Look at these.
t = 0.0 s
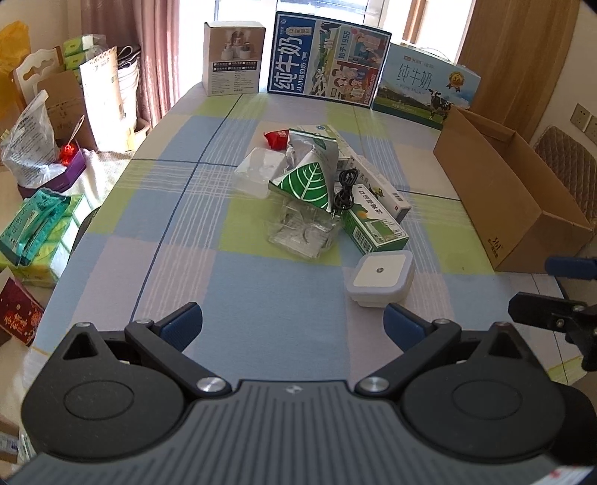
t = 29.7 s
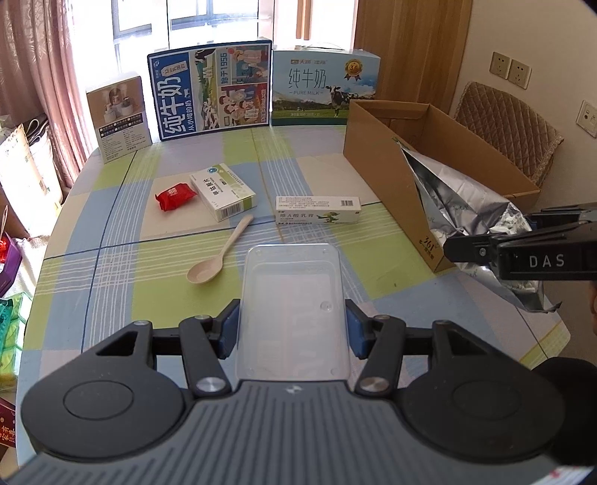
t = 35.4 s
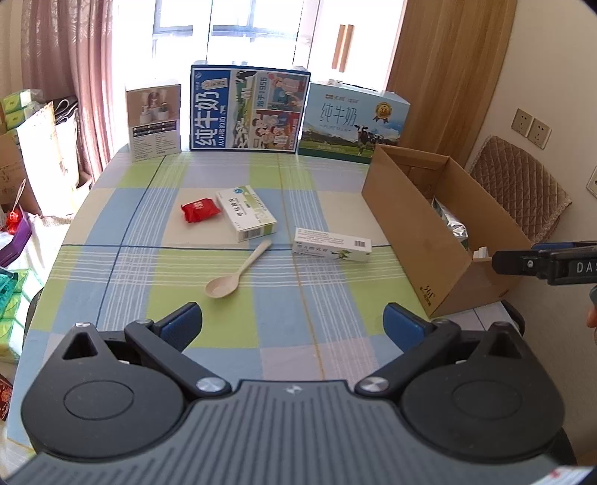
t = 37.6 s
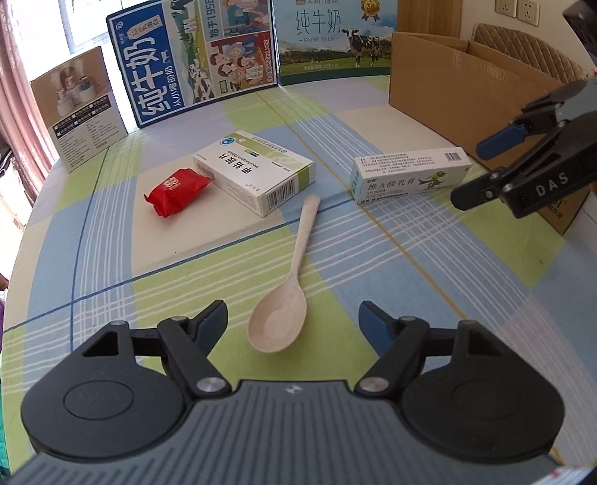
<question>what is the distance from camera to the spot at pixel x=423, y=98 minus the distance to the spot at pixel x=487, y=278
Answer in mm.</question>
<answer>147 millimeters</answer>
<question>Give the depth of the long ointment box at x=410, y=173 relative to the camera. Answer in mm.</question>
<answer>227 millimeters</answer>
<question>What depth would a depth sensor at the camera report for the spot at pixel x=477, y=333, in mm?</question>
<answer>76 millimeters</answer>
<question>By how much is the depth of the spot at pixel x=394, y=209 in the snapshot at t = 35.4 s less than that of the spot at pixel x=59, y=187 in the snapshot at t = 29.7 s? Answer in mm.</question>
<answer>704 millimeters</answer>
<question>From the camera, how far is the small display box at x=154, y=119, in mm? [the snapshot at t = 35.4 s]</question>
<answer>543 millimeters</answer>
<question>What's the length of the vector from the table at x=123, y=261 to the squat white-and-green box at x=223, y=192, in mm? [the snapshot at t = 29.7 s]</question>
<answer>188 millimeters</answer>
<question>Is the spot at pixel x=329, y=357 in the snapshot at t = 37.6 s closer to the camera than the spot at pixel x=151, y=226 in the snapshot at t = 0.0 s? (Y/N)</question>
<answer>Y</answer>
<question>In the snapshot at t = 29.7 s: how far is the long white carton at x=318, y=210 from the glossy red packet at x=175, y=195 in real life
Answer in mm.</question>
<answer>230 millimeters</answer>
